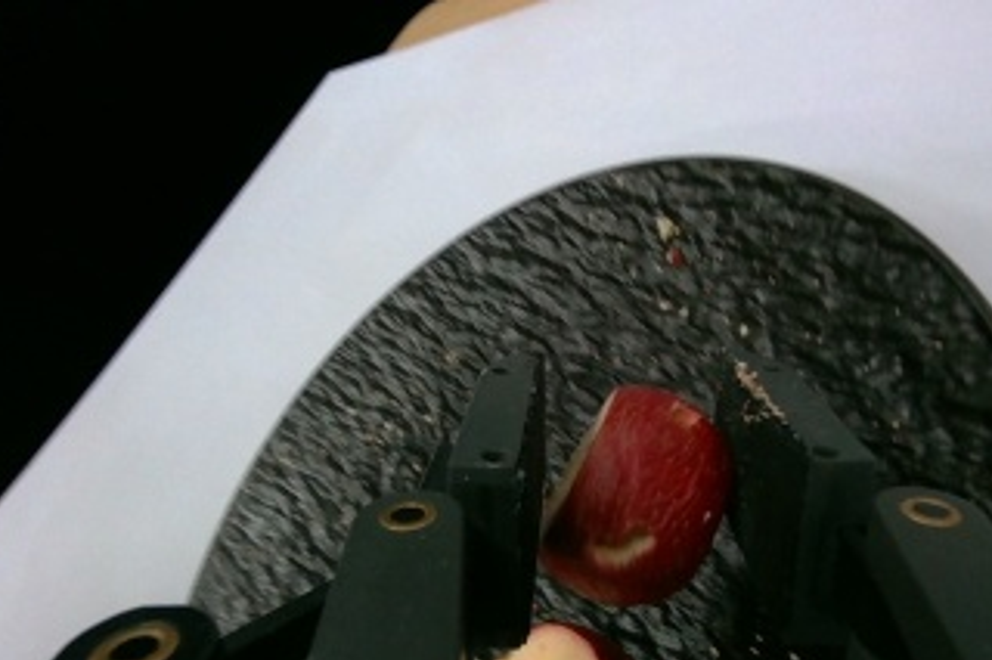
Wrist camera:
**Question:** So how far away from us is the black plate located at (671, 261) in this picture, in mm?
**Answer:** That's 162 mm.

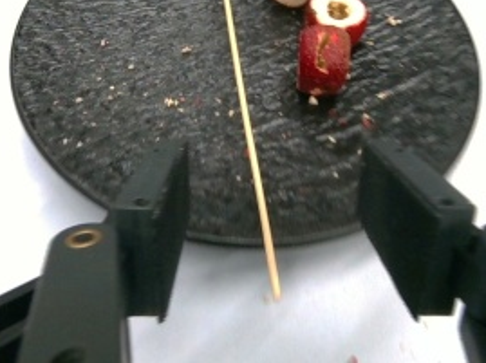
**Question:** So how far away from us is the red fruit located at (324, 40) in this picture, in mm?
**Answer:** That's 162 mm.

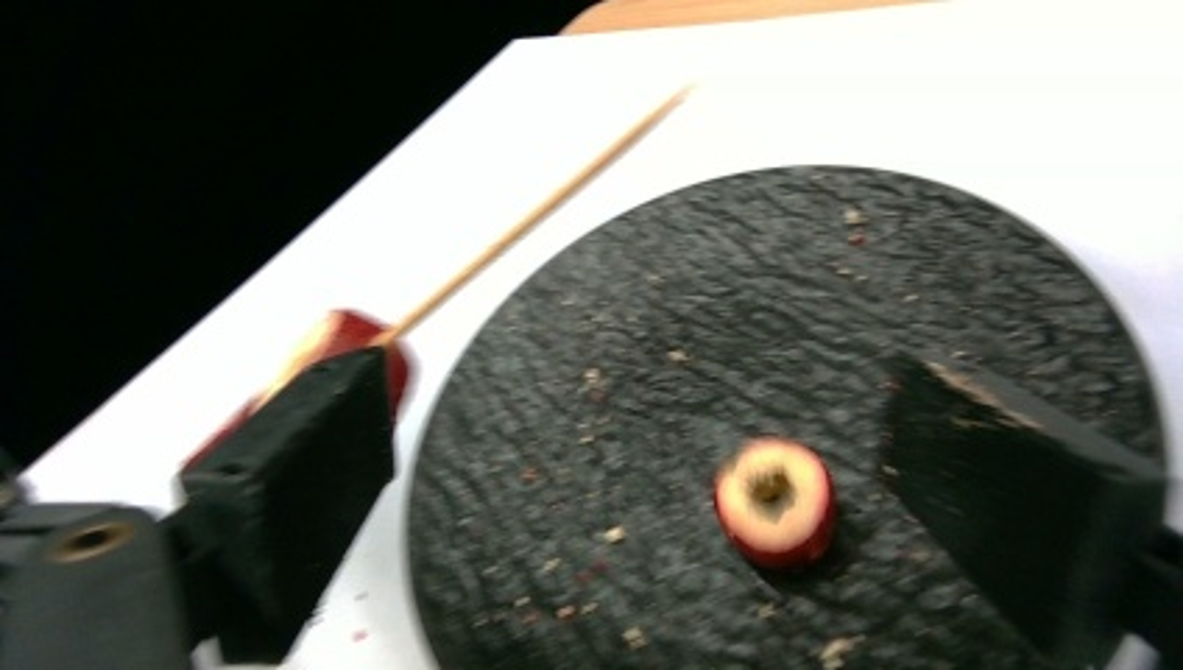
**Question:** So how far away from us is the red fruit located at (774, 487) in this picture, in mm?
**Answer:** That's 150 mm.

